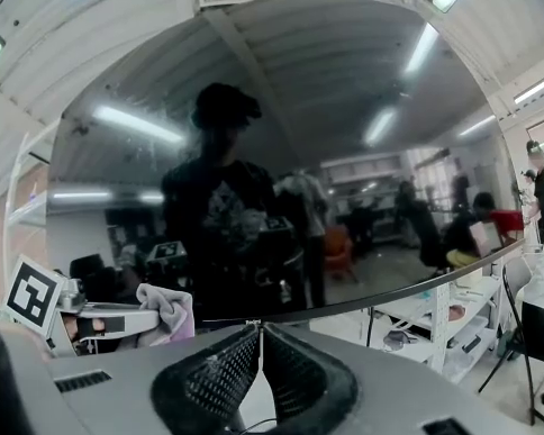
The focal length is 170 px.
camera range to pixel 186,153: 0.24 m
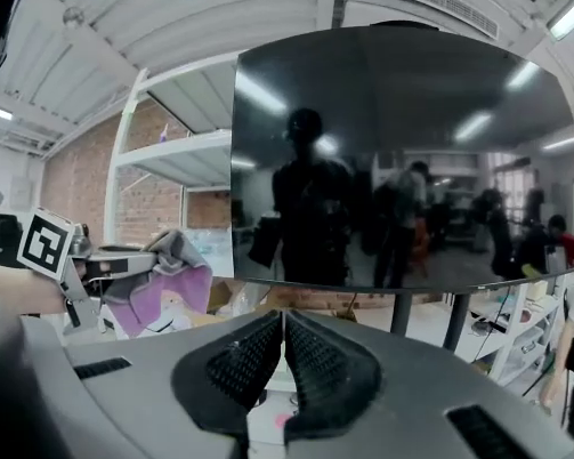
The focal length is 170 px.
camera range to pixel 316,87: 0.35 m
